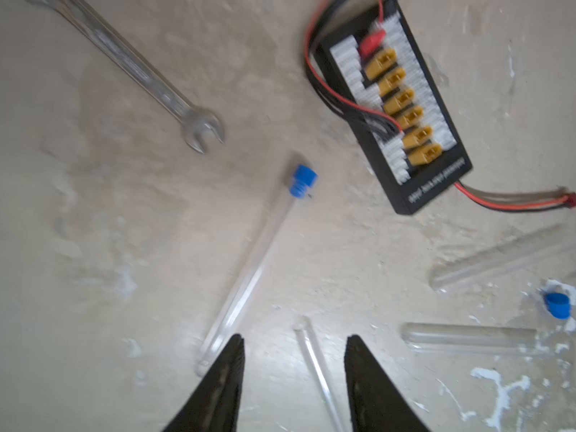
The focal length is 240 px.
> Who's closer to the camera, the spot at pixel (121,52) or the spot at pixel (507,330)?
spot at pixel (121,52)
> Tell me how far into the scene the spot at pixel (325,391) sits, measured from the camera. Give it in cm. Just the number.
20.6
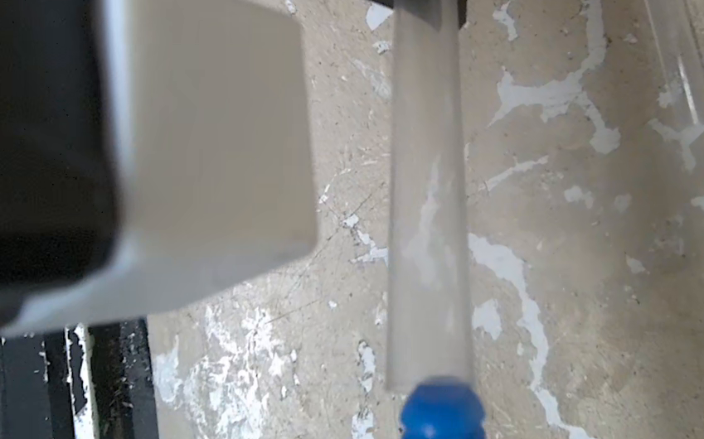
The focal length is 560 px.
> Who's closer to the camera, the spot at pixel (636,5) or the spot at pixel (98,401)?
spot at pixel (636,5)
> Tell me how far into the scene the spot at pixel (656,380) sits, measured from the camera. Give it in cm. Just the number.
23.0
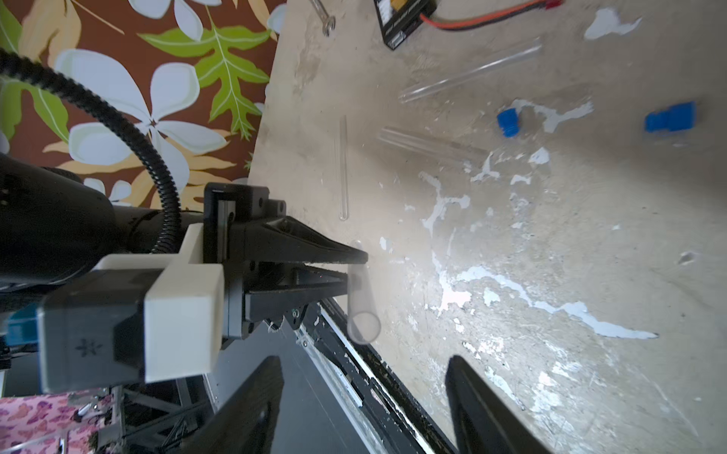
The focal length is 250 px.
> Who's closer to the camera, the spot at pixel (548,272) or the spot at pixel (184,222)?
spot at pixel (184,222)
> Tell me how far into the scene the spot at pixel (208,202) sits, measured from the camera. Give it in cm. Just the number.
15.4
